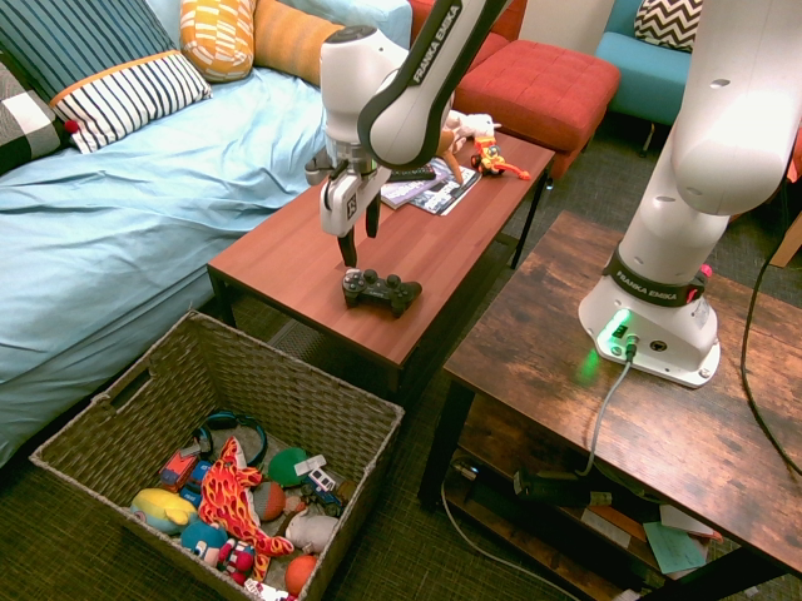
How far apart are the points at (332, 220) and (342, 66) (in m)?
0.202
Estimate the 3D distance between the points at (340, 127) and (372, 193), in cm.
14.0
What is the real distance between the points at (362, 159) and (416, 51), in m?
0.203
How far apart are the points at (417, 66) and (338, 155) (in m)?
0.209
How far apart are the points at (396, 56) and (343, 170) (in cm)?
16.3
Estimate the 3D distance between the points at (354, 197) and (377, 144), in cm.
16.2
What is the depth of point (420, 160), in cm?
58.8
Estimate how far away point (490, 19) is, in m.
0.492
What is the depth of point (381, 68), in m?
0.624
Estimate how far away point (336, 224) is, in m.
0.709
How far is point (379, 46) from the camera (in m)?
0.610
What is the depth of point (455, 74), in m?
0.523
